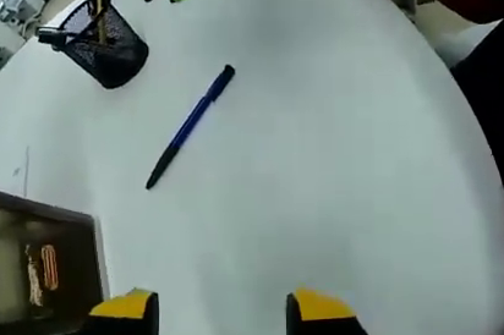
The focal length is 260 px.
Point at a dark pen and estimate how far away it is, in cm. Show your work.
Pixel: (226, 75)
Edge pixels: (146, 185), (232, 66)
Size in pixels = sqrt((232 - 146)**2 + (185 - 66)**2) = 147 px
Actual size ~ 15.3 cm
Depth = focal length * actual size / size in pixels = 260 * 15.3 / 147 = 27.1 cm
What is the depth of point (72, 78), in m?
0.369
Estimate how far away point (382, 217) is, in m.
0.181
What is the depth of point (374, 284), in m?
0.168
